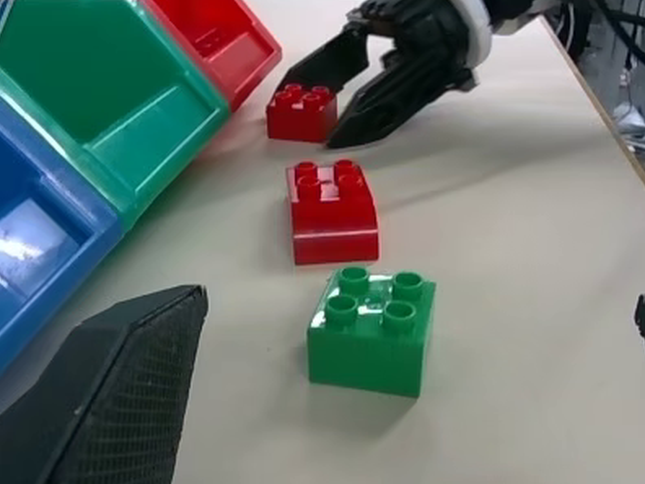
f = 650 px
Q: What's the range from the camera to pixel (583, 271)?
A: 234 mm.
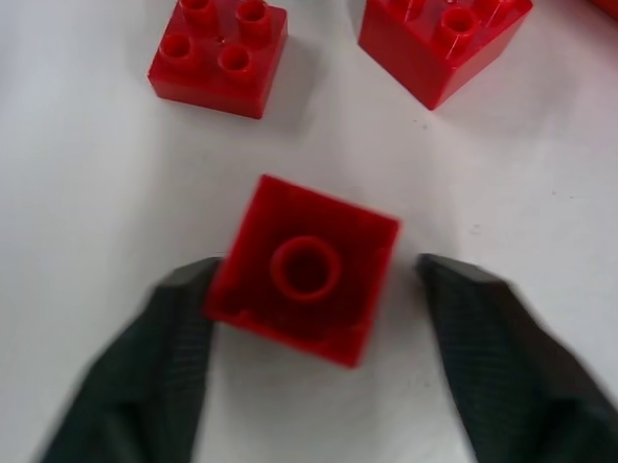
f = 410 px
Q: What's the range from the camera to pixel (203, 295)?
A: 82 mm.
